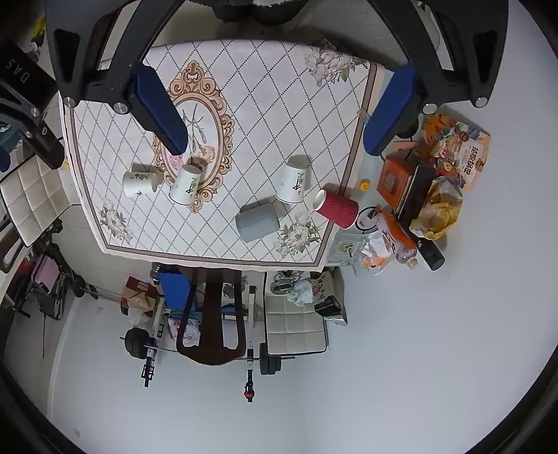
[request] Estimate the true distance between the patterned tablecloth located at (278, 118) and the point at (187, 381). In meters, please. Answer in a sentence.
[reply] The estimated distance from the point at (187, 381) to the patterned tablecloth located at (278, 118) is 2.336 m.
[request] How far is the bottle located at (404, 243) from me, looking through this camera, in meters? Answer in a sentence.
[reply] The distance from the camera to the bottle located at (404, 243) is 0.526 m.
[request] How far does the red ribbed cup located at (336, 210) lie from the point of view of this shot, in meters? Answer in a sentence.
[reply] In this image, the depth of the red ribbed cup located at (336, 210) is roughly 0.553 m.
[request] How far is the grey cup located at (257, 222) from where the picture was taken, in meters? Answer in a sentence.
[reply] From the viewpoint of this photo, the grey cup located at (257, 222) is 0.554 m away.
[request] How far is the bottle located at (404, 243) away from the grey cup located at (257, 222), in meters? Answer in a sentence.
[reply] The distance of the bottle located at (404, 243) from the grey cup located at (257, 222) is about 0.413 m.
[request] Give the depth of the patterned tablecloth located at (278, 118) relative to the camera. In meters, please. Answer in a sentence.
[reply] The photo places the patterned tablecloth located at (278, 118) at a depth of 0.466 m.
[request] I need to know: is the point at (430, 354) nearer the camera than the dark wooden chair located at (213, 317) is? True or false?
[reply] true
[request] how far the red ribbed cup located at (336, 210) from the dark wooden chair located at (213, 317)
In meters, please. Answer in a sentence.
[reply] The dark wooden chair located at (213, 317) lies at a distance from the red ribbed cup located at (336, 210) of about 1.016 m.
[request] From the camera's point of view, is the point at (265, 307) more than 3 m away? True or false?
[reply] false
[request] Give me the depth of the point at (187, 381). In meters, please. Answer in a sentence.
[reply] The camera sees the point at (187, 381) at a depth of 1.539 m.
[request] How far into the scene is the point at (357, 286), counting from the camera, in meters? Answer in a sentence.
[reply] Looking through the camera, the point at (357, 286) is about 0.996 m away.
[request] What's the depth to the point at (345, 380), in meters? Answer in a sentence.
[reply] Looking through the camera, the point at (345, 380) is about 0.900 m away.
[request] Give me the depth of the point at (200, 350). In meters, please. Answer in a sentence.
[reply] In camera coordinates, the point at (200, 350) has a depth of 1.003 m.
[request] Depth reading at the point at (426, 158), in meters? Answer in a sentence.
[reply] In camera coordinates, the point at (426, 158) has a depth of 0.487 m.
